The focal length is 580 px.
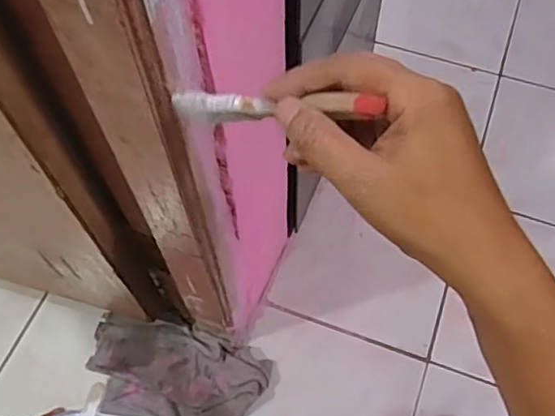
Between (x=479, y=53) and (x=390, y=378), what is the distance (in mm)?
676

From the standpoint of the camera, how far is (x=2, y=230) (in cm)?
66.7

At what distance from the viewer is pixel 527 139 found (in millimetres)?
1029

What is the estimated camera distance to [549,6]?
1.247 metres

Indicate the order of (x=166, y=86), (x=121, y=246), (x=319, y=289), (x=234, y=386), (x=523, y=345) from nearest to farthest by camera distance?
(x=523, y=345), (x=166, y=86), (x=121, y=246), (x=234, y=386), (x=319, y=289)

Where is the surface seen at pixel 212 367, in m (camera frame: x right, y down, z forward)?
(-0.097, 0.237, 0.858)

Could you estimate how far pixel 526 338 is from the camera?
0.255 metres

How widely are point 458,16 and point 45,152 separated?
100.3 cm

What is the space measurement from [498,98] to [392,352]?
21.13 inches

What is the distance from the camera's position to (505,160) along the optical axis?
41.06 inches

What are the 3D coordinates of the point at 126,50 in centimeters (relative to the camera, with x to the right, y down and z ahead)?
(-8.8, -9.2, 34.0)

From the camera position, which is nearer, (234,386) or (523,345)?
(523,345)

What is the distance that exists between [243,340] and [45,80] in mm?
549

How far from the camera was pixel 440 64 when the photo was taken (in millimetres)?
1125

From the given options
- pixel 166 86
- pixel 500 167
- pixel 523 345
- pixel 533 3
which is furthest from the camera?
pixel 533 3

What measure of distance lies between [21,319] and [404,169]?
81.9 cm

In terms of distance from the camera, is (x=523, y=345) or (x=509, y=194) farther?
(x=509, y=194)

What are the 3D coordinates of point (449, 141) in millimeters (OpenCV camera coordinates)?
(76, -30, 255)

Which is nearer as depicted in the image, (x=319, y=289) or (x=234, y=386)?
(x=234, y=386)

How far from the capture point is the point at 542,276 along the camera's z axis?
0.265 meters

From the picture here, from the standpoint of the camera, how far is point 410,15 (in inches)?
47.52

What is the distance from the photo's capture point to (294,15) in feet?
1.765

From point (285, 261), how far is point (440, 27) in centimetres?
61.9
